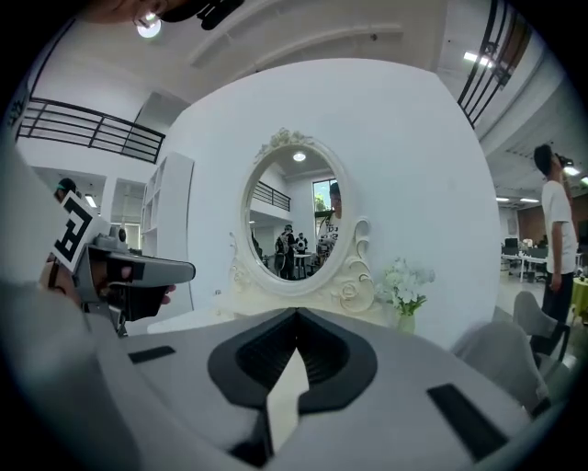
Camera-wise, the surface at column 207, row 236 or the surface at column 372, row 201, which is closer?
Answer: surface at column 372, row 201
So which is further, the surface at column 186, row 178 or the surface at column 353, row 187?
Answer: surface at column 186, row 178
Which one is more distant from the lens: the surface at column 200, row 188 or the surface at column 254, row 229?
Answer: surface at column 200, row 188
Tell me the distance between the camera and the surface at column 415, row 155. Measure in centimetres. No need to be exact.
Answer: 36
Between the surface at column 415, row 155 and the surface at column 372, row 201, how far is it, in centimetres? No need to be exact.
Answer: 25
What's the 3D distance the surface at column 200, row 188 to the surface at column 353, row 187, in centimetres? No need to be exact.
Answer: 103
